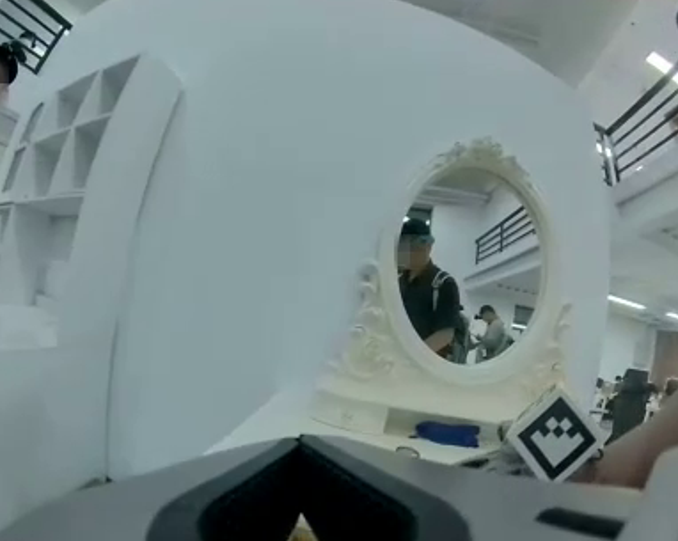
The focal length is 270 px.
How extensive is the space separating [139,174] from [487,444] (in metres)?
1.445

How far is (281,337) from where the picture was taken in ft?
2.471

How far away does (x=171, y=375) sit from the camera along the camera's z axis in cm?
75.8

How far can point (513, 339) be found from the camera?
0.716 meters

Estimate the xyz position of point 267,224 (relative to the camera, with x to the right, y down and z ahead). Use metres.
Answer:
(-0.223, -0.149, 0.821)

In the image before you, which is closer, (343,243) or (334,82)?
(343,243)

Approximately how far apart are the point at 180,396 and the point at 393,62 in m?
1.420

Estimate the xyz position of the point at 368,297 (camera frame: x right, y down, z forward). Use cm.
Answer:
(8.1, 7.2, 73.1)

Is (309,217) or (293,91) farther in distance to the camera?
(293,91)

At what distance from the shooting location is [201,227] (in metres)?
0.843

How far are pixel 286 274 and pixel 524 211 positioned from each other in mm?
757

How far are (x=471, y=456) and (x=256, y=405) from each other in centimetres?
60.3

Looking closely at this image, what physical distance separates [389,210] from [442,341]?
0.406 metres

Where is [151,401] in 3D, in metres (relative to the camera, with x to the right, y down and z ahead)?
(-0.668, 0.468, 0.745)

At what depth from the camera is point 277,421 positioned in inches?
20.72

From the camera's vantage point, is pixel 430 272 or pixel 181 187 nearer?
pixel 430 272

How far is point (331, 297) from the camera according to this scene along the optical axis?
30.00 inches

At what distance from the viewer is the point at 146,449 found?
711 millimetres

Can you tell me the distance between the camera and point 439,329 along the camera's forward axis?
74.5cm

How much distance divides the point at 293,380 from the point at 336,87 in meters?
1.002

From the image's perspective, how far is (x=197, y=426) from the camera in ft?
2.365
